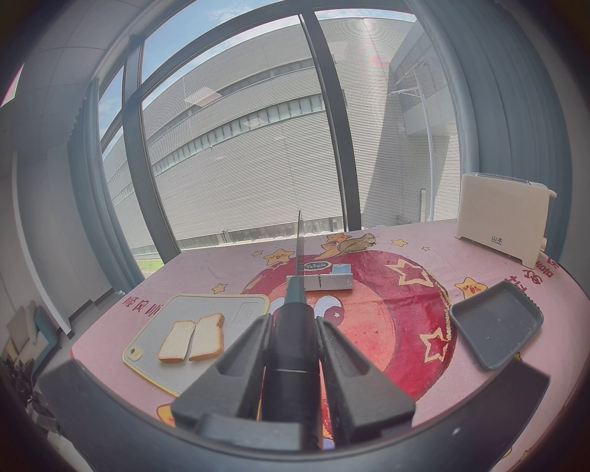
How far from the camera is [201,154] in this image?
0.851 metres

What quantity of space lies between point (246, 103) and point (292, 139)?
0.342m

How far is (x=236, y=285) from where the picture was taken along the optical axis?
0.328 meters

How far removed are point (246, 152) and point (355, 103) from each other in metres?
0.616

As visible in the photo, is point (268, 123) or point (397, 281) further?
point (268, 123)

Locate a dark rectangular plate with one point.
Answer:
(497, 323)

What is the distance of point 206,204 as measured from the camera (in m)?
0.986

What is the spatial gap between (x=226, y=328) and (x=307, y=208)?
0.742 metres

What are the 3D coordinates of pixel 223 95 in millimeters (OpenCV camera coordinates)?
(-400, -808, 680)

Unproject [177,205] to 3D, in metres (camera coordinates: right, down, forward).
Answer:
(-0.878, -0.244, 1.048)

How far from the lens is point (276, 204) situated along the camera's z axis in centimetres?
89.6

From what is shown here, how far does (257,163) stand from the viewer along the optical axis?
2.692 feet

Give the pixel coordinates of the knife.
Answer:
[299,245]

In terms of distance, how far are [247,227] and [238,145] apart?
500 millimetres

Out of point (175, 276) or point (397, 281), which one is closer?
point (397, 281)

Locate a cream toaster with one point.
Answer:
(501, 214)

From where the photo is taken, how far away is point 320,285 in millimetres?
260

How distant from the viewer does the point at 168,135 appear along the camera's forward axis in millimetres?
829

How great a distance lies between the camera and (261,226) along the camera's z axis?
3.210ft

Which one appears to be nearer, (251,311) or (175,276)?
(251,311)
